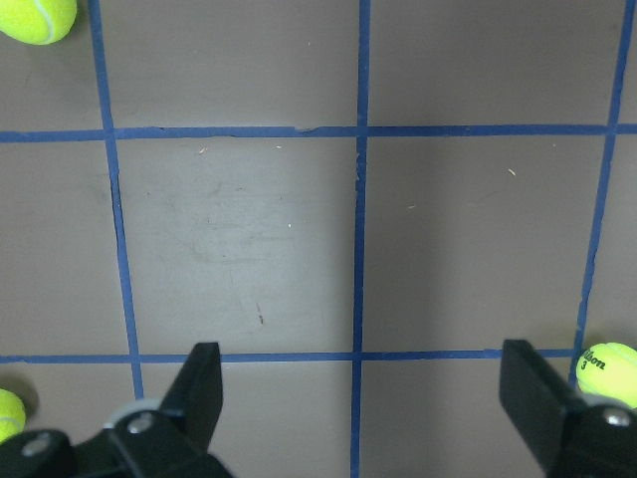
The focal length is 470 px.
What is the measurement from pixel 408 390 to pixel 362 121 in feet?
0.97

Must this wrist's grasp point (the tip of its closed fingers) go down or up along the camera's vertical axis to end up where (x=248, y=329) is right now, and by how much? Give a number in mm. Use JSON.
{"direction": "down", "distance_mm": 59}

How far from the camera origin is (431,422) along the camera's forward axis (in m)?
0.53

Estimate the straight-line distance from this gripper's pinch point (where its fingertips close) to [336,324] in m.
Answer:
0.34

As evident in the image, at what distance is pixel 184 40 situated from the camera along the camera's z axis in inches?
16.49

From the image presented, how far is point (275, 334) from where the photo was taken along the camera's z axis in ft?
1.63

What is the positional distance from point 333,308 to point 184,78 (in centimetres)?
26.8

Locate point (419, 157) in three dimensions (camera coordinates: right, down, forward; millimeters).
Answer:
(89, -77, 450)

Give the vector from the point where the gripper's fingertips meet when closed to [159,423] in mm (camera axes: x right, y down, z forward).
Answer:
(-47, 2, -59)

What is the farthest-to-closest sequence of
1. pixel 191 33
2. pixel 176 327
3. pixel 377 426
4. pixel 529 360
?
pixel 377 426
pixel 176 327
pixel 191 33
pixel 529 360

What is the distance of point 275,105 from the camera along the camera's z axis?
0.43 metres

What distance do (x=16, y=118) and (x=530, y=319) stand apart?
0.55m

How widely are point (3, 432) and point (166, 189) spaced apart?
0.30 m

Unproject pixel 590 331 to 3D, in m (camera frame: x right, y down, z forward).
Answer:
(0.285, 0.101, 0.501)

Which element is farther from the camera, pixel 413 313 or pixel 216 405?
pixel 413 313

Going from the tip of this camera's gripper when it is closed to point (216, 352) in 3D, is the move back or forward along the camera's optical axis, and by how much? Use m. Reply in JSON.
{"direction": "back", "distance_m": 0.021}

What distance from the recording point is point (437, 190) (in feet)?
1.50

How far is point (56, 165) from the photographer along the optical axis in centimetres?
44.6

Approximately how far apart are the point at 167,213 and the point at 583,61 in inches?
16.52

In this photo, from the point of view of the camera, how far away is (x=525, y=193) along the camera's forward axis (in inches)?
18.13

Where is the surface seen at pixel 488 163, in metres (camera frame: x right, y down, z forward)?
(0.157, -0.071, 0.452)

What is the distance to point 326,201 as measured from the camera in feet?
1.51

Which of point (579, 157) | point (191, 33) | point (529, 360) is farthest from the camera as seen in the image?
point (579, 157)

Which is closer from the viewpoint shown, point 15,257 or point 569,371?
point 15,257

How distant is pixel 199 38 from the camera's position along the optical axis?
41.8cm

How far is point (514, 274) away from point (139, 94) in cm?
40.8

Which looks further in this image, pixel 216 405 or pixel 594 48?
pixel 594 48
